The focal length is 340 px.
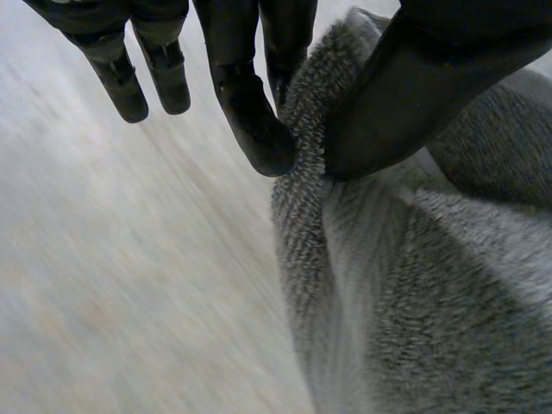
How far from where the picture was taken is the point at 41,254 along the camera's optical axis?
1.782 feet

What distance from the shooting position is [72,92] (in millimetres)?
679

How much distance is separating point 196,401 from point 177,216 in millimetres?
315

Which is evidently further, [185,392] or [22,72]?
[22,72]

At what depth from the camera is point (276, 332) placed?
1.983 feet

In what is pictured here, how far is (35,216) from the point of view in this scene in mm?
565

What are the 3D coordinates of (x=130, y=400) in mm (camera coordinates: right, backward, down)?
(-217, -497, 283)

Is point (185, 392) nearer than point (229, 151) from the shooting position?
Yes

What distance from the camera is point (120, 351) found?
1.703 ft

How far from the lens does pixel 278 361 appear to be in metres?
0.585

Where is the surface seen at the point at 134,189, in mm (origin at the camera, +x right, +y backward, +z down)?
(-268, -634, -39)

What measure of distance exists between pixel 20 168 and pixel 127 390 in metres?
0.421

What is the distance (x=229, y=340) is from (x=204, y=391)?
85 mm

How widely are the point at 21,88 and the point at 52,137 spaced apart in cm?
12.9

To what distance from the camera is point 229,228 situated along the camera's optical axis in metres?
0.659

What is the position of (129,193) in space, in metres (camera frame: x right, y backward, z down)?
(-0.274, -0.628, -0.030)

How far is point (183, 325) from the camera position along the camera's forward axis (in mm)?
562

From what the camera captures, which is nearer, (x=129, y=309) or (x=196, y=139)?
(x=129, y=309)

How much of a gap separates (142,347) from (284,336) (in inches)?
9.34

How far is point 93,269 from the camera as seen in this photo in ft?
1.824

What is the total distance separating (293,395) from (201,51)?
785 millimetres
